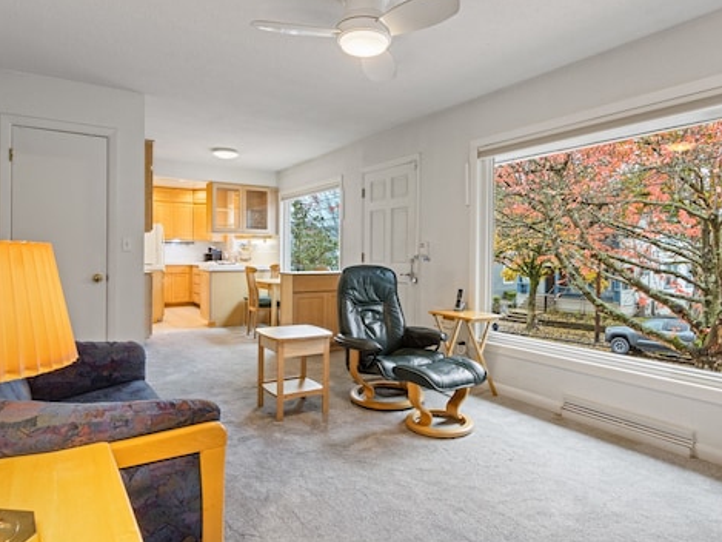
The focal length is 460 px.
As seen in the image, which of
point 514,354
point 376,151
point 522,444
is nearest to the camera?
point 522,444

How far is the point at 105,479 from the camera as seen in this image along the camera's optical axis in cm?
105

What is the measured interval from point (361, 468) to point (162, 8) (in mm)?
2737

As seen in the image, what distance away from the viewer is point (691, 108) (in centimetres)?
260

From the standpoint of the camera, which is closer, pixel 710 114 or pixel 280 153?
pixel 710 114

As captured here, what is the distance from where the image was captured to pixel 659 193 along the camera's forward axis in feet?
9.90

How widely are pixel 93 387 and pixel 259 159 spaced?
474 cm

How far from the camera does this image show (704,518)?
2.03 m

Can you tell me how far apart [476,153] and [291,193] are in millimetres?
3762

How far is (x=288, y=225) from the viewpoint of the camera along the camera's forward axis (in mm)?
7451

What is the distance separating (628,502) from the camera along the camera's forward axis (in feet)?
7.00

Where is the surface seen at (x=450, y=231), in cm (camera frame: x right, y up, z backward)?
(82, 36, -420)

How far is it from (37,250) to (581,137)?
3310 millimetres

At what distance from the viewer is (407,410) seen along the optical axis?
330cm

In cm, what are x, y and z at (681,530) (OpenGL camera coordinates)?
(132, -107, -194)

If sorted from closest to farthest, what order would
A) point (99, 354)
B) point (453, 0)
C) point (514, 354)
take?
point (453, 0) < point (99, 354) < point (514, 354)

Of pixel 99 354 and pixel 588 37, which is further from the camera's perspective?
pixel 588 37

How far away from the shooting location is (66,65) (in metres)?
3.30

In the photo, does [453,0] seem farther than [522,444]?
No

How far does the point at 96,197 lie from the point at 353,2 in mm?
2744

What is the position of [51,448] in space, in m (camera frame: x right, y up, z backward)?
(-0.79, -0.46, -1.17)

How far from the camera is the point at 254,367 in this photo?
448cm

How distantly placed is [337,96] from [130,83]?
67.1 inches
